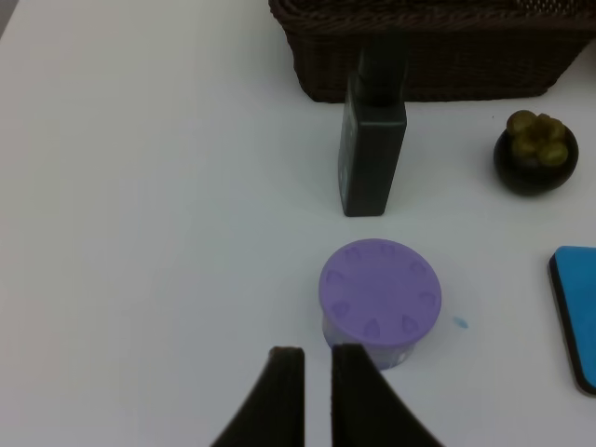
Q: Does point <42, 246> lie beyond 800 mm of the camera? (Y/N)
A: N
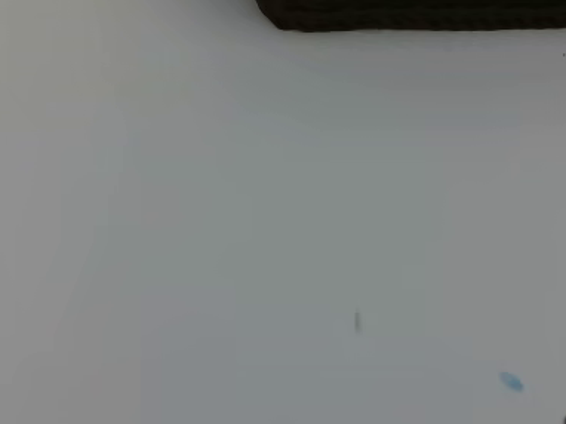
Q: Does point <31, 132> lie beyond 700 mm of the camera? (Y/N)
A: N
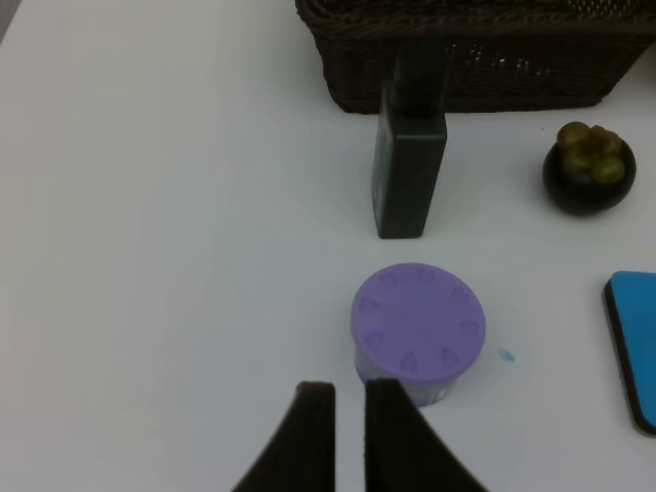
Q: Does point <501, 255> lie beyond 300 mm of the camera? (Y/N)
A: Y
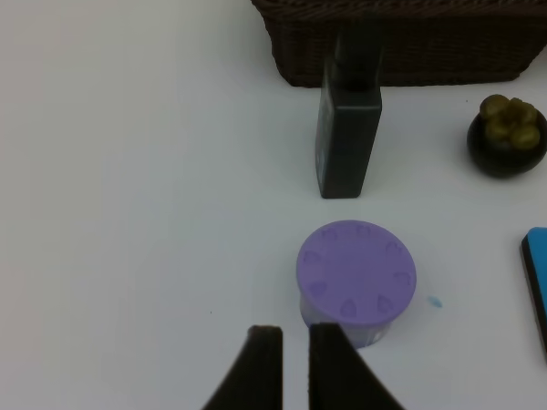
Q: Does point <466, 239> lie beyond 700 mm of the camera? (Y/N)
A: N
